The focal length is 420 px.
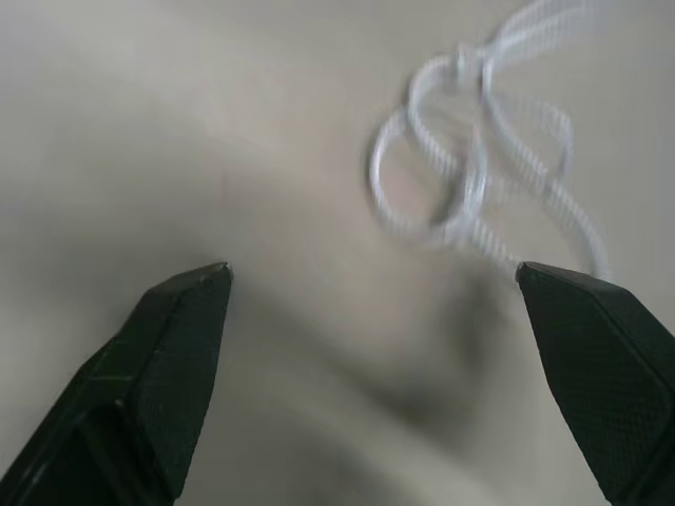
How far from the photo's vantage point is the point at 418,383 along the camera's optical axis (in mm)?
99

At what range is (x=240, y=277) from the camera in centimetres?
9.9

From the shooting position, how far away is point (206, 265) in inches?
3.81

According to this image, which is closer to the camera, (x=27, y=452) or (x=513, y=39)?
(x=27, y=452)

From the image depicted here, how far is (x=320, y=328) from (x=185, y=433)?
0.037m

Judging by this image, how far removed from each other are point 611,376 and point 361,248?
0.194 ft

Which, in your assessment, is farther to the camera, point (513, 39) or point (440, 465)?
point (513, 39)

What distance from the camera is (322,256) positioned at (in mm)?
103

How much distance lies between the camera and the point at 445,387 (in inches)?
3.88

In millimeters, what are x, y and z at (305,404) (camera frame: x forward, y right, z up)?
(95, -7, -34)

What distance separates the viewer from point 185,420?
0.236ft

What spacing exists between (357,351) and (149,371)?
5.1 centimetres

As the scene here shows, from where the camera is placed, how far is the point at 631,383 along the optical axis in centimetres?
6.2

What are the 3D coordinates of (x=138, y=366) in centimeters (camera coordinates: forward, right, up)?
(6.0, -2.9, -1.6)

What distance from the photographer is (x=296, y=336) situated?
3.84 inches

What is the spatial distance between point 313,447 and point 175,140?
82mm

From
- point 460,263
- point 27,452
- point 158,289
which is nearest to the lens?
point 27,452

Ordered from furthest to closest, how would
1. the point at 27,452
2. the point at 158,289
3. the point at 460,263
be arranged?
the point at 460,263
the point at 158,289
the point at 27,452

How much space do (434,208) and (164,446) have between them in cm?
8.4

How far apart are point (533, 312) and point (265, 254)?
0.205ft

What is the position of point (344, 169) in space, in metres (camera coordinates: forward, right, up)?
(0.113, 0.002, 0.023)

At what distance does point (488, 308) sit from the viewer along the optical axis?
0.105m
